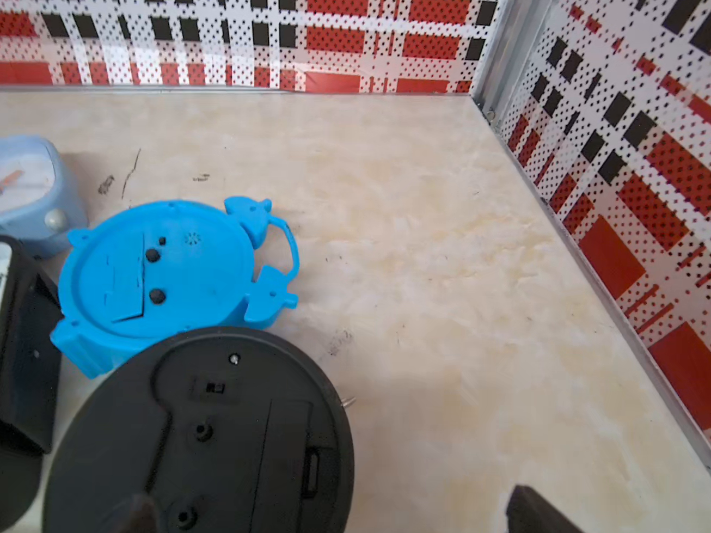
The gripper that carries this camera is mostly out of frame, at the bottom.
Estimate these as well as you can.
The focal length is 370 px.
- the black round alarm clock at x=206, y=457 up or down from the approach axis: down
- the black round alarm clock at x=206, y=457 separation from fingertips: 0.07 m
